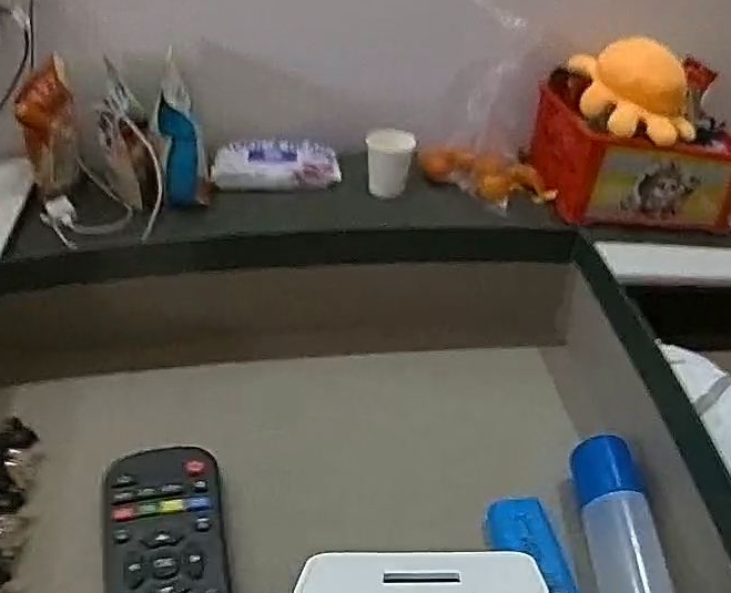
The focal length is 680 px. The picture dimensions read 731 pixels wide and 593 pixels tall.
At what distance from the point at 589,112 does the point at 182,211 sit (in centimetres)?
61.8

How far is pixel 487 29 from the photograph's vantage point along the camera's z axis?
0.96m

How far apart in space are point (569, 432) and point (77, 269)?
0.731 feet

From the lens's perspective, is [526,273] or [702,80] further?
[702,80]

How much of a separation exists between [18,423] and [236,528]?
0.10 m

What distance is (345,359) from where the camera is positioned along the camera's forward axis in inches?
12.02

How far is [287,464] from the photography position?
258mm

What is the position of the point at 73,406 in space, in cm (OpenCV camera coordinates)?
(-12.7, 4.2, 27.5)

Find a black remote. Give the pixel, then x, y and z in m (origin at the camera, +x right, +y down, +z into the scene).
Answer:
(168, 573), at (-0.065, 0.087, 0.201)

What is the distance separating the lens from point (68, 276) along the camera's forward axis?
0.904 feet

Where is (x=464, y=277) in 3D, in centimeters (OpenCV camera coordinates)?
(4.4, -0.9, 30.8)

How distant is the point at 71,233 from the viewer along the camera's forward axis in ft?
3.06

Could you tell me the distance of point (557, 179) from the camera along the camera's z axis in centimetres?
107.1

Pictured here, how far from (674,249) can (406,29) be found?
545 millimetres

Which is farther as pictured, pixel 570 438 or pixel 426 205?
pixel 426 205

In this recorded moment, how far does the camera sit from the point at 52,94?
926mm

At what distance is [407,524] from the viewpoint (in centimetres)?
23.9

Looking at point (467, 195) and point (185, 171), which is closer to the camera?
point (185, 171)
